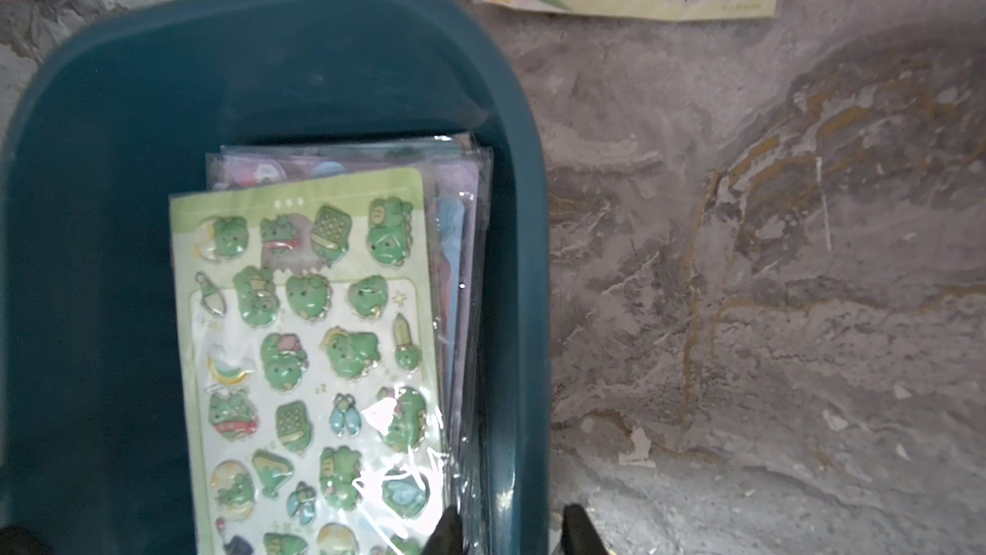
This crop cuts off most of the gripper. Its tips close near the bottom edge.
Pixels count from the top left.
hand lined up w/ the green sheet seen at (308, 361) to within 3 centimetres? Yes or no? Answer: no
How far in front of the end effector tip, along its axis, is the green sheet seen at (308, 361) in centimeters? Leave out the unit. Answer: 3.8
